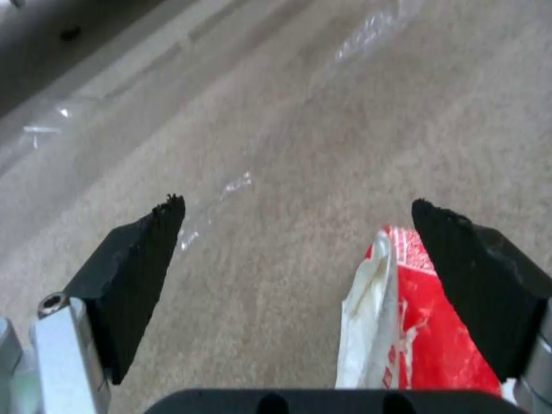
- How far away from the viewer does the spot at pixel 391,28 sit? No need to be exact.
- 39 cm
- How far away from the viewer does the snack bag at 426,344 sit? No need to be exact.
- 18 cm
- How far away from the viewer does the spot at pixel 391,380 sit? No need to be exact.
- 17 cm
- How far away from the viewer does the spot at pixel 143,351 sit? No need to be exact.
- 25 cm
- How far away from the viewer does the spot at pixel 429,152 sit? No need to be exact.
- 27 cm
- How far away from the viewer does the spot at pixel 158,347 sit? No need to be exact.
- 25 cm
